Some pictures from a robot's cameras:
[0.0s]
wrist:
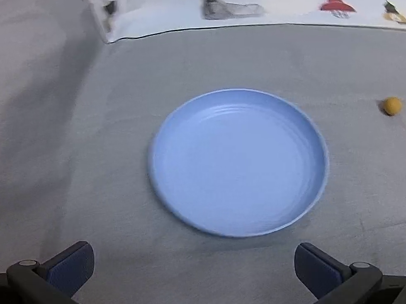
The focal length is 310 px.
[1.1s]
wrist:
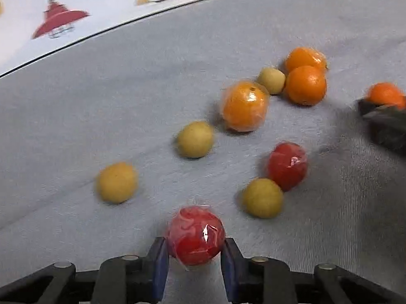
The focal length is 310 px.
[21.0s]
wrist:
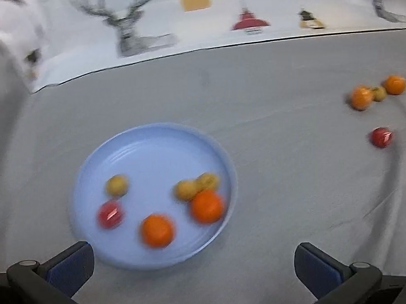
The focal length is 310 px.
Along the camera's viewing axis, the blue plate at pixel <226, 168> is 38cm out.
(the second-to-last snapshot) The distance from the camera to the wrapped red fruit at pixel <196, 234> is 14cm.
